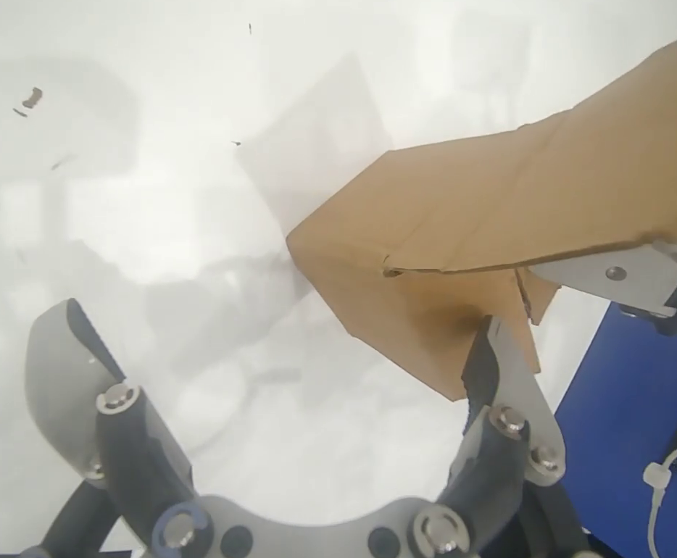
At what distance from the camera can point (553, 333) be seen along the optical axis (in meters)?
0.35

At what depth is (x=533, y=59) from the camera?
244mm

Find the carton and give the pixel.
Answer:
(515, 190)

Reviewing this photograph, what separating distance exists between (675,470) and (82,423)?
1.998 feet

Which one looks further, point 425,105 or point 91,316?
point 425,105

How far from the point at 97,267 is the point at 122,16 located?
97mm

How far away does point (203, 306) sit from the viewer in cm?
16.6

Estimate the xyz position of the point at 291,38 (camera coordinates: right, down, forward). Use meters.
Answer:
(-0.021, -0.108, 0.160)

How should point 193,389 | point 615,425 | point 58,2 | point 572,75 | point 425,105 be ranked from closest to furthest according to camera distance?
point 58,2 → point 193,389 → point 425,105 → point 572,75 → point 615,425

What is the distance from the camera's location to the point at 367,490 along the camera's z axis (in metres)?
0.27

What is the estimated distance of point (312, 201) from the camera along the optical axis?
184mm

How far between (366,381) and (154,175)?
17.7 cm

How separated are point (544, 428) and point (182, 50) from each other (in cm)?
18.0

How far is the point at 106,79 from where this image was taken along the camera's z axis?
0.13 m

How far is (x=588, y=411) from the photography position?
0.49m

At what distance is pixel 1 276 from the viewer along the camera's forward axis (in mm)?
121

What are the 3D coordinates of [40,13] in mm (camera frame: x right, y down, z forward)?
(-104, -94, 111)

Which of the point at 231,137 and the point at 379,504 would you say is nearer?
the point at 231,137
